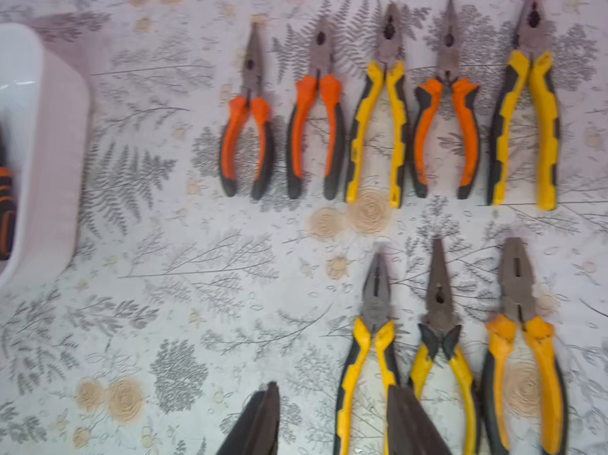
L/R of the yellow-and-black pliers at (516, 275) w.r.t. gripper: Right
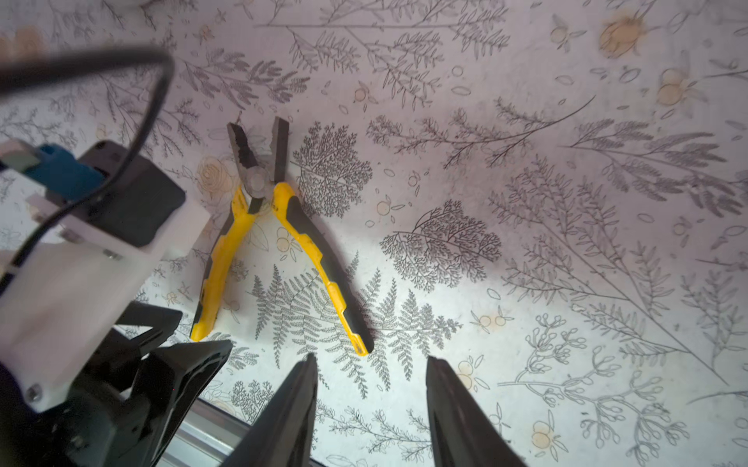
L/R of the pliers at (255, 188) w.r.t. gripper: Left
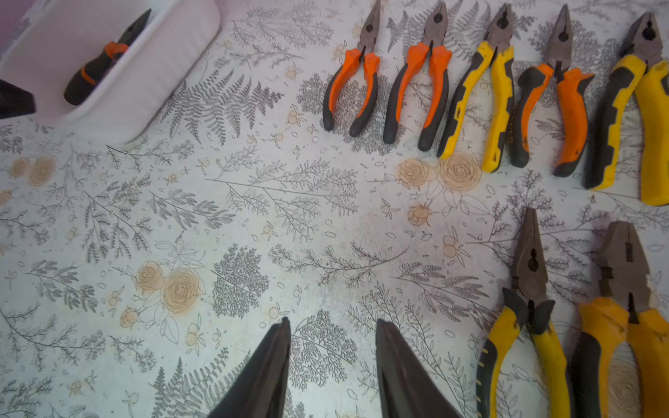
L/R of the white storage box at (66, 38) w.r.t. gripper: Left
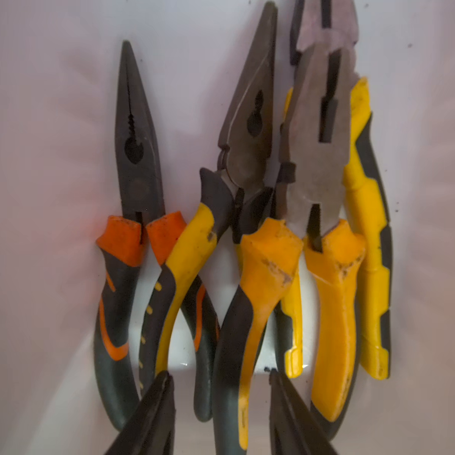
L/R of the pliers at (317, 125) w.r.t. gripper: Right
